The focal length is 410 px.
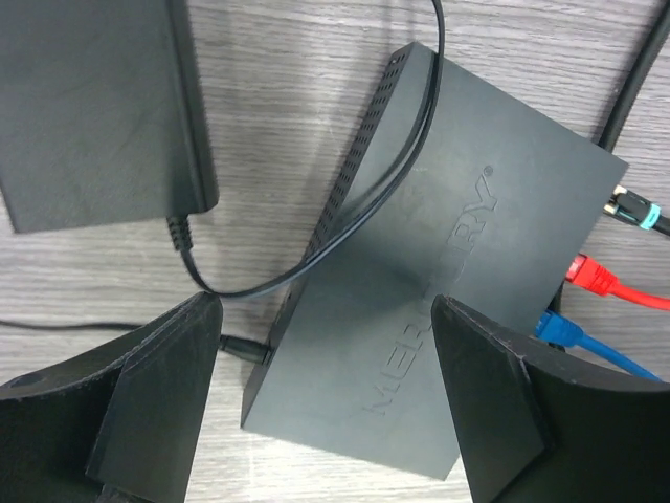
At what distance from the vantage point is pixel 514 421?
0.084 metres

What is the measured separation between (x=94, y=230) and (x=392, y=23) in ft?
0.450

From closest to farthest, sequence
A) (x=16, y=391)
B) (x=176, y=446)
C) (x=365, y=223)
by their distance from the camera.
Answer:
(x=16, y=391) → (x=176, y=446) → (x=365, y=223)

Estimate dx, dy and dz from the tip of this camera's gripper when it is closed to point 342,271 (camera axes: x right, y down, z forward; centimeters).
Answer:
(0.6, -1.2, 0.3)

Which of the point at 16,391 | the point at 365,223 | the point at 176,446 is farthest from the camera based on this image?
the point at 365,223

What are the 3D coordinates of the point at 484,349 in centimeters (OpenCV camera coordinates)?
(3.6, 2.3, 10.0)

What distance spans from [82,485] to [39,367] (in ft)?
0.418

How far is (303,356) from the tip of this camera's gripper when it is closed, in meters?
0.026

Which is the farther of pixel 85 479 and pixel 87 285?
pixel 87 285

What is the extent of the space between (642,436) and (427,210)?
0.105 metres

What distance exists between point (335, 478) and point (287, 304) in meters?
0.106

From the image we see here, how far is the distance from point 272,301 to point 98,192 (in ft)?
0.264

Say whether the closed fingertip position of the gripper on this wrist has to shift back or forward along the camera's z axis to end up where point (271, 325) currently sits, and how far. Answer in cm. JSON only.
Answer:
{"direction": "forward", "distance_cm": 3.0}

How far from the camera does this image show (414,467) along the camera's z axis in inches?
7.19

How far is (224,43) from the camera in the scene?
0.476ft

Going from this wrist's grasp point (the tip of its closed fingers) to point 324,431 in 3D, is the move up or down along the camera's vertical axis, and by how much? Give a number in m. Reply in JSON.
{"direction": "down", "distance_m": 0.055}

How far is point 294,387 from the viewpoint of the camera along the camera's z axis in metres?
0.163

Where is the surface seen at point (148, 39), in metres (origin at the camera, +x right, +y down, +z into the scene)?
(-0.051, -0.058, 0.111)

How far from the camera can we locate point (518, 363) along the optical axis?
3.31 inches

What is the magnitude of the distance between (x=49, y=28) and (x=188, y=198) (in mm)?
55

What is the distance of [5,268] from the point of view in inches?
6.14

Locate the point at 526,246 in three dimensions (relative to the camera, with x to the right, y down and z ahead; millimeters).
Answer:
(75, -3, 161)

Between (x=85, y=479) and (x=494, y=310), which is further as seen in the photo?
(x=494, y=310)

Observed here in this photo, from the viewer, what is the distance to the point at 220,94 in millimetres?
150

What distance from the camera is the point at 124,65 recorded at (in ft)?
0.367

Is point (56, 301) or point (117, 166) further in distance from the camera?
point (56, 301)

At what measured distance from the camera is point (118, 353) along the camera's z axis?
89 millimetres
